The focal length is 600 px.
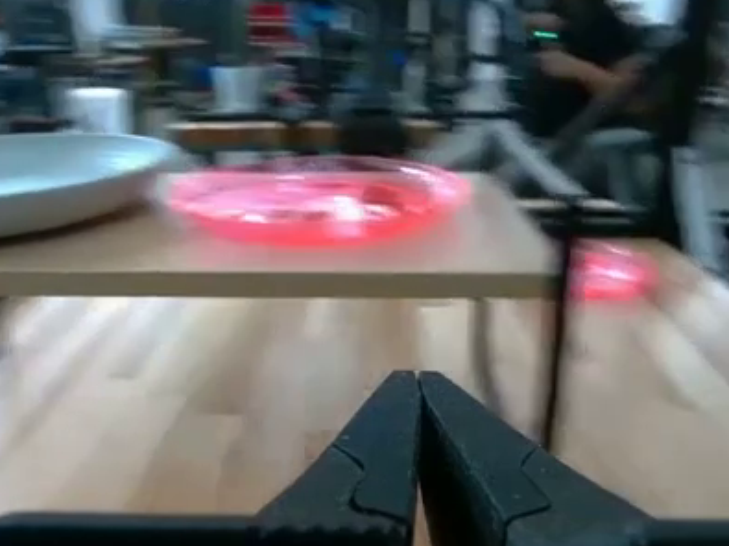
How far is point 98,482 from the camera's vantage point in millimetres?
341

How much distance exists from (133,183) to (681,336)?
443 millimetres

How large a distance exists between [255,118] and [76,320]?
4.497ft

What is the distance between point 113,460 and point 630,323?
0.427 meters

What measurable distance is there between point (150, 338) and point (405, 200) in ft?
0.962

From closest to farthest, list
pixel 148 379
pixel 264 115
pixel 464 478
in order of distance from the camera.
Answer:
pixel 464 478, pixel 148 379, pixel 264 115

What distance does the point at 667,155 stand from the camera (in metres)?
0.708

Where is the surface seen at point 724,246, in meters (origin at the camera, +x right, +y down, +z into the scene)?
(0.449, -0.033, 0.740)

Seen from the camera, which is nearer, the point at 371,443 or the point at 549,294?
the point at 371,443

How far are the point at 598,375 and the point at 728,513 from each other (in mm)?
145

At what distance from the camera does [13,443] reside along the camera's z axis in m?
0.376

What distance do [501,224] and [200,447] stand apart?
229mm

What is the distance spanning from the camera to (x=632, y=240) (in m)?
0.737

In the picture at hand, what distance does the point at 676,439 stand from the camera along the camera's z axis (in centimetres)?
37.0

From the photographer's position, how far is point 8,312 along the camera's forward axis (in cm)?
56.1

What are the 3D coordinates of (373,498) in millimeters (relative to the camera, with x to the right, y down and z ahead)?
(1, 23, 60)

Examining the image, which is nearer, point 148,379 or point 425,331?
point 148,379

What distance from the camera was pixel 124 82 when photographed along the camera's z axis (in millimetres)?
4954

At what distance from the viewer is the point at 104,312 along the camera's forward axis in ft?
1.836

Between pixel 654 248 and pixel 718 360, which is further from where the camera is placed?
pixel 654 248

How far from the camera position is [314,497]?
0.061m

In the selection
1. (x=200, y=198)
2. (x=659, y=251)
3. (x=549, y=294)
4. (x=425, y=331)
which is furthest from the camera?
(x=659, y=251)

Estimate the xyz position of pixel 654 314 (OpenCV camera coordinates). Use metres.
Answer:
(0.264, 0.038, 0.539)
